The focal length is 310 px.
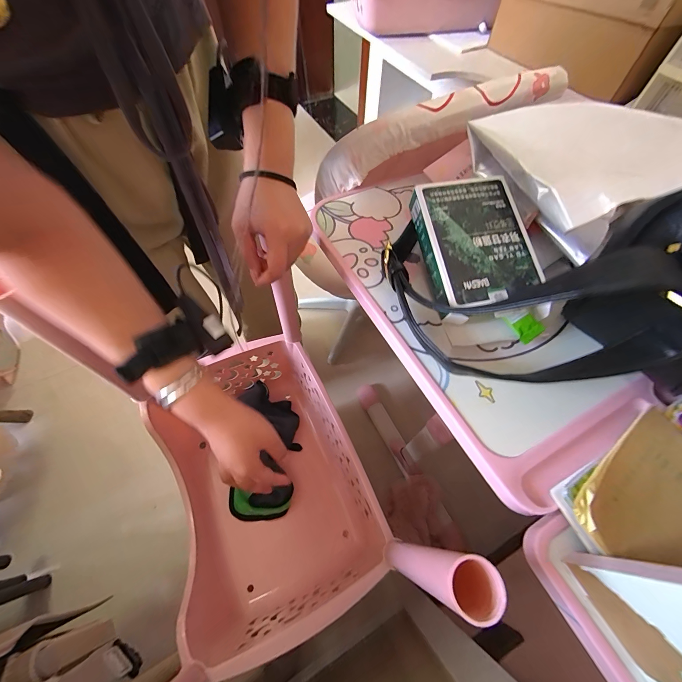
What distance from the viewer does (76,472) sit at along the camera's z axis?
100.0 centimetres

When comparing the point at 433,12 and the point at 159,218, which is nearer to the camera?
the point at 159,218

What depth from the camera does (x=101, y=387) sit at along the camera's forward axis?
1.25 meters

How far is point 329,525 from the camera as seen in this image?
0.52 metres

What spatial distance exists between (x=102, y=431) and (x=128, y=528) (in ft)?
1.21

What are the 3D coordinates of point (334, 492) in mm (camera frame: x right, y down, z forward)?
(-11, 265, 539)

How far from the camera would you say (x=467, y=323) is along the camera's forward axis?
12.30 inches

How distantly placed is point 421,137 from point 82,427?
4.535 ft

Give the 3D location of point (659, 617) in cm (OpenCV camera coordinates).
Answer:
(17.8, 15.5, 17.2)

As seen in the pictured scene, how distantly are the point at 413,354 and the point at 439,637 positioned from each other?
0.70 meters

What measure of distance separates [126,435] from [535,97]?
1531 millimetres

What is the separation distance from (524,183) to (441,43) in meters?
0.62

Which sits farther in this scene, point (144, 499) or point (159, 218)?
point (144, 499)

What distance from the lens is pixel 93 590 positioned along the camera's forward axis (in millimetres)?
838

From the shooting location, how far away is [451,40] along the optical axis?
67.9 cm

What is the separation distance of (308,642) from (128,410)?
1064 millimetres

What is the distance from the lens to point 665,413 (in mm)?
263

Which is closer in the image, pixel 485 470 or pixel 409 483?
pixel 485 470

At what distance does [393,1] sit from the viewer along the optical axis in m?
0.62

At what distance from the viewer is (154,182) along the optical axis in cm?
37.7

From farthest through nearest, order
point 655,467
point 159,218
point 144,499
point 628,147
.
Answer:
point 144,499, point 159,218, point 628,147, point 655,467

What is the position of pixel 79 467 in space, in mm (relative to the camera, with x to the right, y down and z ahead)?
(-860, 417, 1014)

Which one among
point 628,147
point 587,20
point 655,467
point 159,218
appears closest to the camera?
point 655,467
